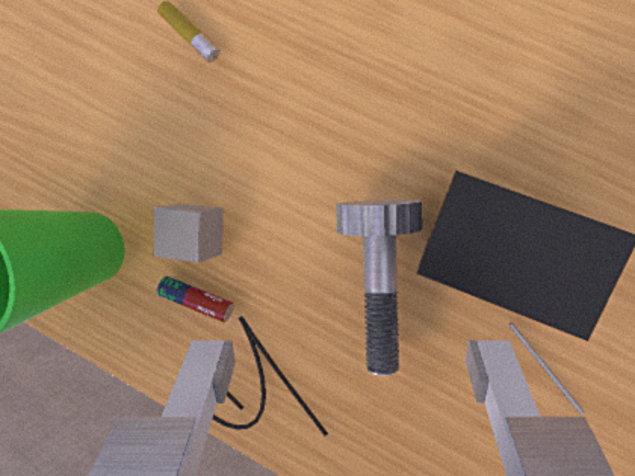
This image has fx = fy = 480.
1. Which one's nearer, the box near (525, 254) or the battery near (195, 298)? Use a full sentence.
Of the box near (525, 254) and the battery near (195, 298), the one in front from the camera's view is the box.
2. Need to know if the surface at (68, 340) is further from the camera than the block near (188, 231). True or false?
true
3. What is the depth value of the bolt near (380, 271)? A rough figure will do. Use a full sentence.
The camera's distance to the bolt near (380, 271) comes out to 262 millimeters.
